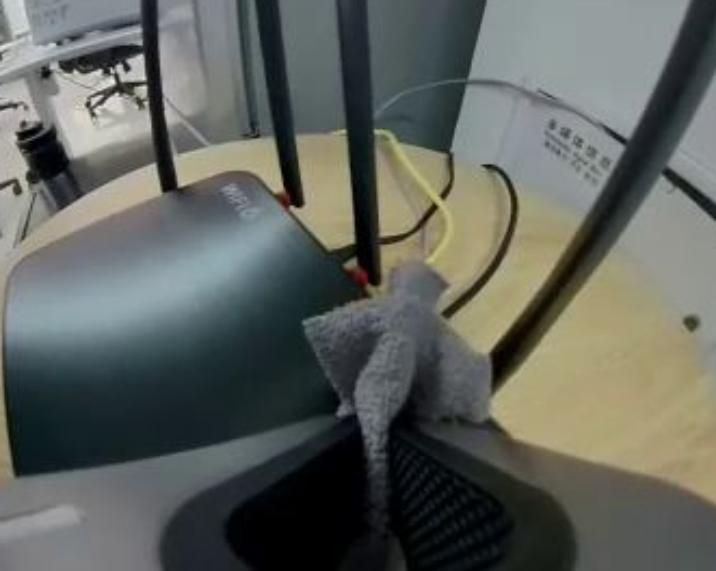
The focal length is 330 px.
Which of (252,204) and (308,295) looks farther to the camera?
(252,204)

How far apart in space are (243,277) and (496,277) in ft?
0.577

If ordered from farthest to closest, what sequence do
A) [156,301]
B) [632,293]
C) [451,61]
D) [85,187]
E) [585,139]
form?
1. [85,187]
2. [451,61]
3. [585,139]
4. [632,293]
5. [156,301]

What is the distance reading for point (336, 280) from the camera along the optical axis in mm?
161

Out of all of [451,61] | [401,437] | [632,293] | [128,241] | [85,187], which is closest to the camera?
[401,437]

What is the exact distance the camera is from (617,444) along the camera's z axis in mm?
152

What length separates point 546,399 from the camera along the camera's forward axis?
173mm

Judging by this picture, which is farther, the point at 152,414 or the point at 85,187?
the point at 85,187

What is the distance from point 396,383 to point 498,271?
166mm

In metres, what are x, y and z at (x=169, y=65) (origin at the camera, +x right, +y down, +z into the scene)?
(-0.297, -0.334, 0.402)

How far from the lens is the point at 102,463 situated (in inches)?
3.88

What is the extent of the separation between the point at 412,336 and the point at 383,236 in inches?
5.62

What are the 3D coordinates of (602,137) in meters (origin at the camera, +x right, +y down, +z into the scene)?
(0.236, -0.140, 0.249)

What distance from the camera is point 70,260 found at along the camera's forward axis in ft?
0.507

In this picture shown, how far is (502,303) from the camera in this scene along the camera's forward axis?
0.216 m

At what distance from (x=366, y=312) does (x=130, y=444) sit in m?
0.103

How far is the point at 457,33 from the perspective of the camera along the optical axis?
48.0 centimetres

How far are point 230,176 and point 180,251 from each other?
75 mm

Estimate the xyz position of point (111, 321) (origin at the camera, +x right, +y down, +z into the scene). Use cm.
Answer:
(-11.7, 1.9, 13.6)

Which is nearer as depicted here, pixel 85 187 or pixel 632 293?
pixel 632 293

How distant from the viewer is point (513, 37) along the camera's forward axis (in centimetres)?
29.2

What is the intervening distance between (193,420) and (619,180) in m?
0.153

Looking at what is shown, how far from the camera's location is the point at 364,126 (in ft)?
0.433
